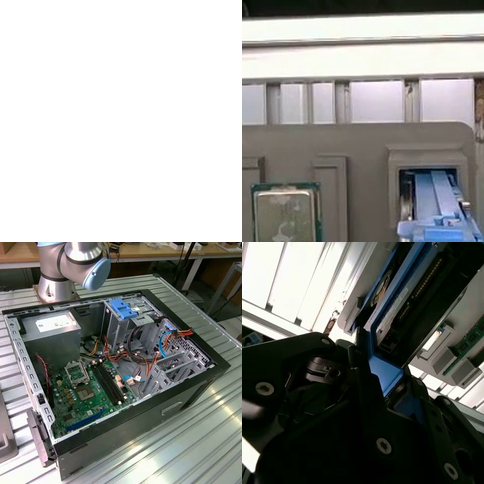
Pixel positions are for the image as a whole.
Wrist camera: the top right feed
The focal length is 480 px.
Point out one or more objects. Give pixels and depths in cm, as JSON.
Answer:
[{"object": "grey tray", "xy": [358, 153], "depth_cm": 26.8}, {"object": "chip", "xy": [286, 217], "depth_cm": 26.3}]

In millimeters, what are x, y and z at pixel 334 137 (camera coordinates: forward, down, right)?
(269, 9, -16)

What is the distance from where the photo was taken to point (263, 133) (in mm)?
273

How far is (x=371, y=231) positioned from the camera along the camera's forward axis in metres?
0.269

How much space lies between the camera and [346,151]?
26.8 cm

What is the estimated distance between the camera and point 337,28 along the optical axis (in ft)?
0.895

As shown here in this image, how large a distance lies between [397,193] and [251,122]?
3.93 inches

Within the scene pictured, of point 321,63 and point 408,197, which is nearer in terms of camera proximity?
point 408,197

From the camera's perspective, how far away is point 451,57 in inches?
10.60

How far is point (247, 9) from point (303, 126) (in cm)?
92.5

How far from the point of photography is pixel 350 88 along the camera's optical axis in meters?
0.276

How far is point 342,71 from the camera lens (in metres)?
0.276

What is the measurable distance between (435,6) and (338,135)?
2.866 ft

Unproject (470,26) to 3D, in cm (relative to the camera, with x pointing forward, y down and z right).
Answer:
(26.5, -5.4, 6.1)

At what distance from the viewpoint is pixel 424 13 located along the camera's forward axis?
0.267 metres

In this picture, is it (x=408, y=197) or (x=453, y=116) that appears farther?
(x=453, y=116)

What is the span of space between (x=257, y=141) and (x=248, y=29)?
0.065 metres
